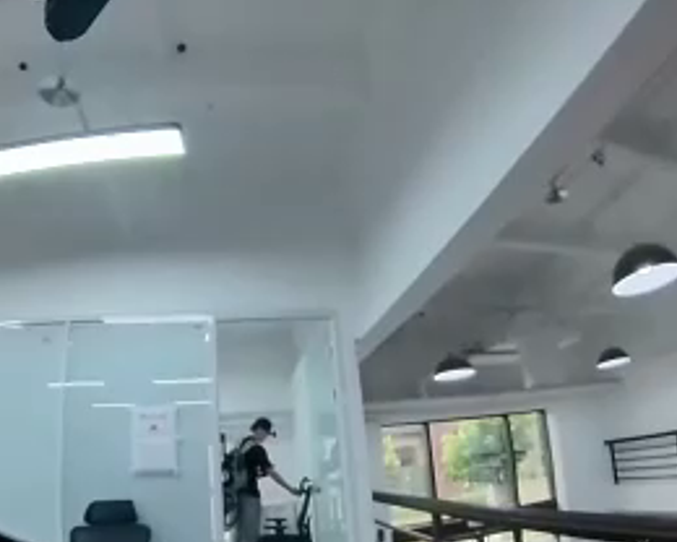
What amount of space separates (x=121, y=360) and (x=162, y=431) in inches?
22.93

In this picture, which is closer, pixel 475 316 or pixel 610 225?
pixel 610 225

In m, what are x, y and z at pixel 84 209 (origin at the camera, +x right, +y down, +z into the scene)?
(-2.011, -0.569, 2.816)

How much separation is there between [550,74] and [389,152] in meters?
1.335

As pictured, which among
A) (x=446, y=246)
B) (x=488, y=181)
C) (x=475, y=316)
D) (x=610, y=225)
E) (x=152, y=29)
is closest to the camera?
(x=488, y=181)

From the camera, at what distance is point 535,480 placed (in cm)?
633.4

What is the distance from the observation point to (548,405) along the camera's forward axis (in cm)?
660.0

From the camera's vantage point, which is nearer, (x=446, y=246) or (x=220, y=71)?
(x=446, y=246)

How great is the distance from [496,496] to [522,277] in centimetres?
392.0

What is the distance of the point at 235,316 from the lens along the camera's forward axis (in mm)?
2755

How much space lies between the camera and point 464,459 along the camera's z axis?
6261 millimetres

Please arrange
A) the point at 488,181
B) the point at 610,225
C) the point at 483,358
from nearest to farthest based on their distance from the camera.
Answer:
the point at 488,181
the point at 610,225
the point at 483,358

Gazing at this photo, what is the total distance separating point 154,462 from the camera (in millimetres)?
2169

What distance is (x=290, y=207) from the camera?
10.820 ft

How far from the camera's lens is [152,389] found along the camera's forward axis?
2.377 metres

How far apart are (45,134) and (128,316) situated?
144.8 centimetres

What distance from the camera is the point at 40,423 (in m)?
2.047

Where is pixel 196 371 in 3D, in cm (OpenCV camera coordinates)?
(-97.6, 67.5, 252.1)

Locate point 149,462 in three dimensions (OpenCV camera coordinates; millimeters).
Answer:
(-1222, 1223, 2158)

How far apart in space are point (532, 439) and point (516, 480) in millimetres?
852

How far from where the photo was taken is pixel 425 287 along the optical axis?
7.284ft

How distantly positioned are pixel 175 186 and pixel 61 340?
1491 mm

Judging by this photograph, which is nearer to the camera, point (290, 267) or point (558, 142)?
point (558, 142)
